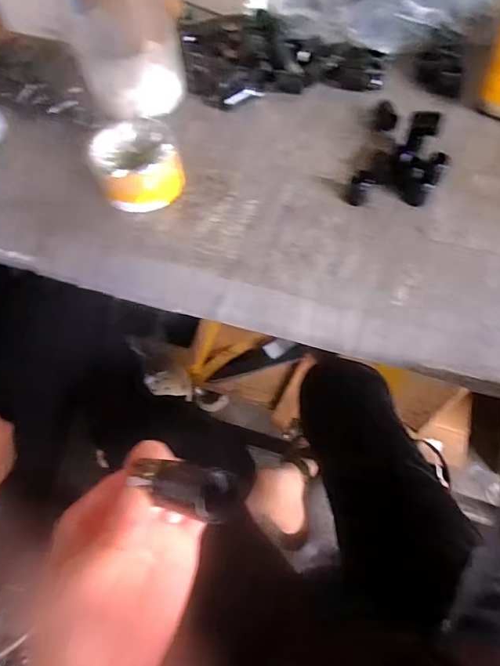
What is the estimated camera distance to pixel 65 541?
0.715ft

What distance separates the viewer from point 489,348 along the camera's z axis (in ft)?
1.198

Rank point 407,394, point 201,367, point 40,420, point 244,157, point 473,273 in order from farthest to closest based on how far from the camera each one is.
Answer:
point 201,367 → point 407,394 → point 40,420 → point 244,157 → point 473,273

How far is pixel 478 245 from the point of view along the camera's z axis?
417mm

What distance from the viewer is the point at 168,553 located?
0.822ft

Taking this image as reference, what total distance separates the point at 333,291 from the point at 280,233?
0.270 ft

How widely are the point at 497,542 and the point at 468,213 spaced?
30.3 cm

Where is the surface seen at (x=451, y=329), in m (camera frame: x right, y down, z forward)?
(0.173, -0.003, 0.375)

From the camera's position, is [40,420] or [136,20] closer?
[136,20]

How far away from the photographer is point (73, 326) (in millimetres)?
631

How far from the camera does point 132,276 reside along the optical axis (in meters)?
0.425

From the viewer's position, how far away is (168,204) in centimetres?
45.8

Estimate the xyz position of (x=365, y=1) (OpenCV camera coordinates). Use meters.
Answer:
(0.134, -0.384, 0.509)

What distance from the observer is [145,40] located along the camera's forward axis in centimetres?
52.2

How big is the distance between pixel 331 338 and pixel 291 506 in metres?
0.502

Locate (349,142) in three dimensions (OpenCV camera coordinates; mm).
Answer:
(109, -208, 480)

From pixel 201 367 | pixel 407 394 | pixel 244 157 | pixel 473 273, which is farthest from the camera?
pixel 201 367

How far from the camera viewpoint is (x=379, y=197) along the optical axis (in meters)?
0.444

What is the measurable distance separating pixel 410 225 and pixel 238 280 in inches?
6.98

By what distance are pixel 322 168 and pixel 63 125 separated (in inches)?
12.16

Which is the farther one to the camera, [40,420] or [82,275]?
[40,420]

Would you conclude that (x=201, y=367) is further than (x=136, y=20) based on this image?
Yes

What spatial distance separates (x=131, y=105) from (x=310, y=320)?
327 millimetres
